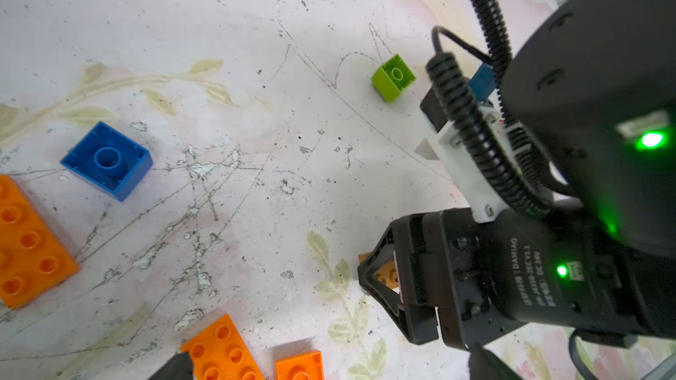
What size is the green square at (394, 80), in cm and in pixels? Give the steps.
Physical size ~ 3.1 cm
Opposite edges: (382, 65), (402, 90)
Size in pixels = sqrt((402 - 382)**2 + (90 - 65)**2) = 32 px
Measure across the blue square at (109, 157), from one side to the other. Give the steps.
Physical size ~ 3.3 cm
Opposite edges: (93, 184), (123, 135)
Size in pixels = sqrt((123 - 93)**2 + (184 - 135)**2) = 57 px
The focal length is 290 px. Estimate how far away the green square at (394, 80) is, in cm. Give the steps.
Distance from the camera = focal length * physical size / size in pixels = 290 * 3.1 / 32 = 28.1 cm
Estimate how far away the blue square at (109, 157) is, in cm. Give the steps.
Distance from the camera = focal length * physical size / size in pixels = 290 * 3.3 / 57 = 16.8 cm
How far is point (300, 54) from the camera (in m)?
0.27
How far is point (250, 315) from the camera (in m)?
0.20
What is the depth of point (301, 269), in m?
0.22
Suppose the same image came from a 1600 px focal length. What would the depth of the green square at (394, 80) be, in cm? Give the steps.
Distance from the camera = focal length * physical size / size in pixels = 1600 * 3.1 / 32 = 155.0 cm
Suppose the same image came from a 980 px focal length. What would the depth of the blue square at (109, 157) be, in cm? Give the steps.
Distance from the camera = focal length * physical size / size in pixels = 980 * 3.3 / 57 = 56.7 cm
